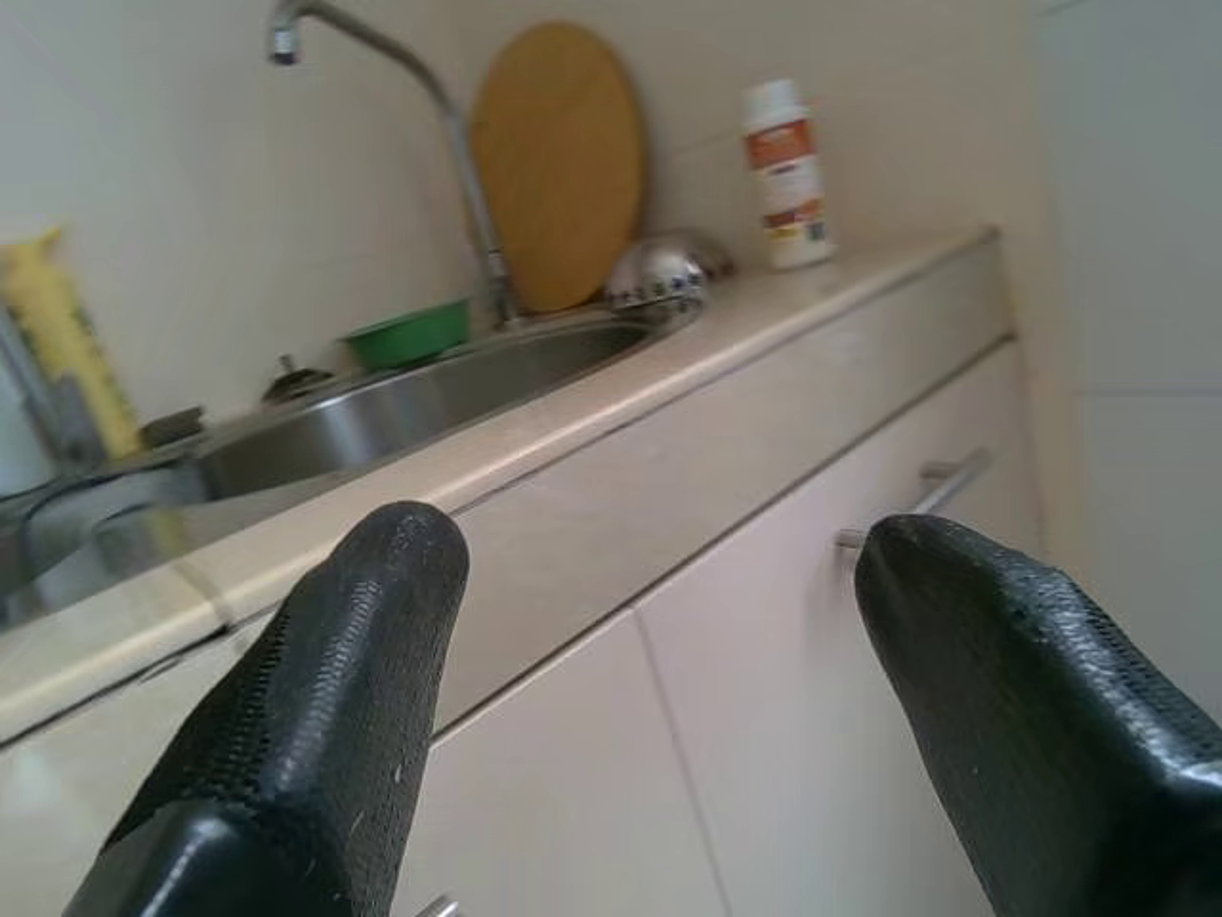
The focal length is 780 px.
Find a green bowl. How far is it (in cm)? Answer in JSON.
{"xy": [403, 333], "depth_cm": 76.7}
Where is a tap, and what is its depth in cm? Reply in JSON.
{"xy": [457, 136], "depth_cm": 83.3}
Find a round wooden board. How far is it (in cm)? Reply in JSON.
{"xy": [564, 161], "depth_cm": 81.7}
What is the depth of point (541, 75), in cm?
82.0
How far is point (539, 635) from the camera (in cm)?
29.3
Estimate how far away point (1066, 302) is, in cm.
54.4
